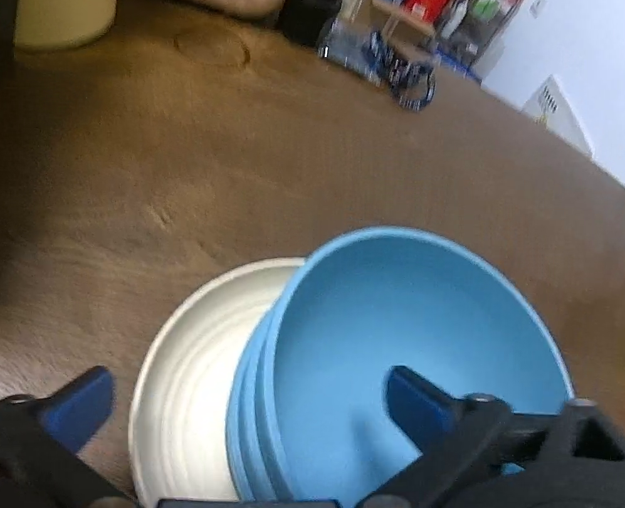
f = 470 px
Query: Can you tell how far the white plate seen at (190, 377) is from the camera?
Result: ~239 mm
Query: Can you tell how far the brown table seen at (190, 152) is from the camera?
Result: ~341 mm
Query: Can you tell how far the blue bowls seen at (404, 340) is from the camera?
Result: ~201 mm
